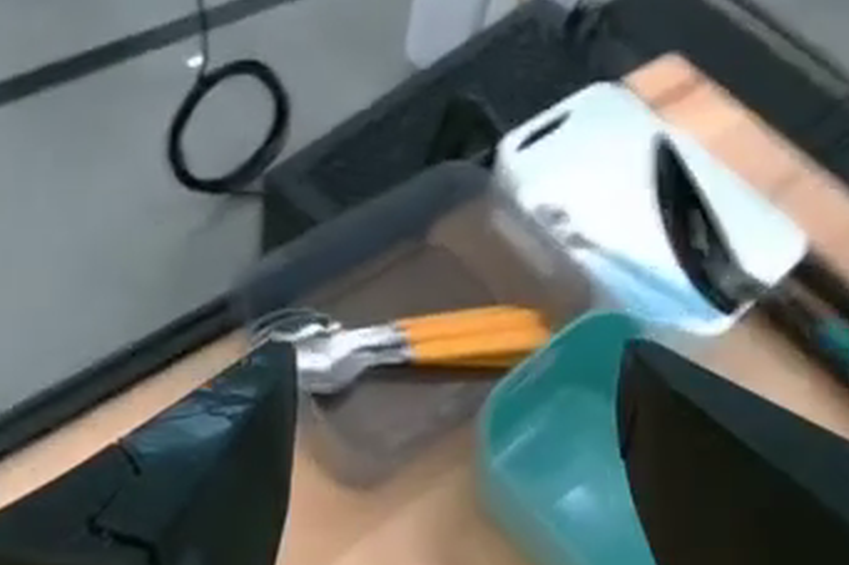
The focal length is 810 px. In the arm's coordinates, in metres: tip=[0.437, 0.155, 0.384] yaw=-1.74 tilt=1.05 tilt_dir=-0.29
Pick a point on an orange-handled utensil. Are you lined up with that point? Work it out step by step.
Orange-handled utensil: pixel (409, 339)
Where the gripper would land if lowered straight down: below the image
Gap right in the image ≈ 0.079 m
Gap up in the image ≈ 0.236 m
Image right, in the arm's axes = (cos(yaw), sin(yaw)) = (cos(-1.74), sin(-1.74)) = (-0.168, -0.986)
Image up, in the arm's axes = (-sin(yaw), cos(yaw)) = (0.986, -0.168)
Move = gap right * image right + gap up * image up = 0.079 * (-0.168, -0.986) + 0.236 * (0.986, -0.168) = (0.219, -0.118) m
New position = tip + move = (0.437, 0.155) + (0.219, -0.118) = (0.656, 0.037) m
Length of the move = sqrt(0.219^2 + (-0.118)^2) = 0.249 m
Lined up (within 0.02 m)? 0.249 >= 0.02, so no
